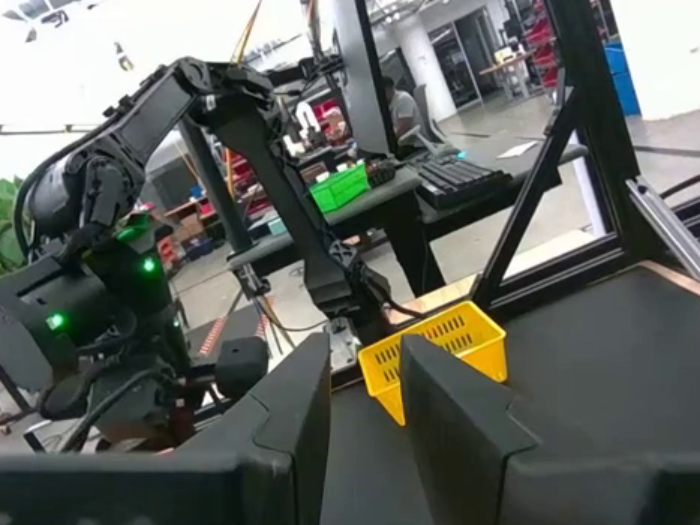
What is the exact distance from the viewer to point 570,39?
560 mm

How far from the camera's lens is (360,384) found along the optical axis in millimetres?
643

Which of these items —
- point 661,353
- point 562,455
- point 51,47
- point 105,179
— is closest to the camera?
point 562,455

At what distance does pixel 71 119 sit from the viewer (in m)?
3.568

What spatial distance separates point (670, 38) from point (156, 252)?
4.182m

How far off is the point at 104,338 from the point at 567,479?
0.367 meters

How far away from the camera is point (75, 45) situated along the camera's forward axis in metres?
3.415

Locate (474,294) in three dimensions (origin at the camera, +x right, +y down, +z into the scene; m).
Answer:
(0.164, 0.043, 0.656)

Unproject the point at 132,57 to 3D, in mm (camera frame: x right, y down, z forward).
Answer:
(-1602, -1507, 3485)

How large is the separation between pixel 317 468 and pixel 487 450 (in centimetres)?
2.5

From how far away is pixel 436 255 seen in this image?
1.143 m

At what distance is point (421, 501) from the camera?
0.422 metres

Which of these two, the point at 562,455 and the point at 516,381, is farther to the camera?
the point at 516,381

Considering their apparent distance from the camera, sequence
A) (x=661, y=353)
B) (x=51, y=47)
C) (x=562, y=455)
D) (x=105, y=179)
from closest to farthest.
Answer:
1. (x=562, y=455)
2. (x=105, y=179)
3. (x=661, y=353)
4. (x=51, y=47)

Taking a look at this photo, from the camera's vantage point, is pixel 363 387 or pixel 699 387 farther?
pixel 363 387

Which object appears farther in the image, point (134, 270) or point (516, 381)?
point (516, 381)

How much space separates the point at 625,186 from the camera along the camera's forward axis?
2.010ft

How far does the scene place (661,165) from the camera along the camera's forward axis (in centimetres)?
311.4

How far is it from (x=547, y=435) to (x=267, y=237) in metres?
1.062

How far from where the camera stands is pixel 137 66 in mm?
3512

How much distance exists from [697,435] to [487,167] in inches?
30.79

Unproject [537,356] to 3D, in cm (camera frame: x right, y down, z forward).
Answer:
(20.4, 10.3, 54.1)

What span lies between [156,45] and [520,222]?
3.612 metres
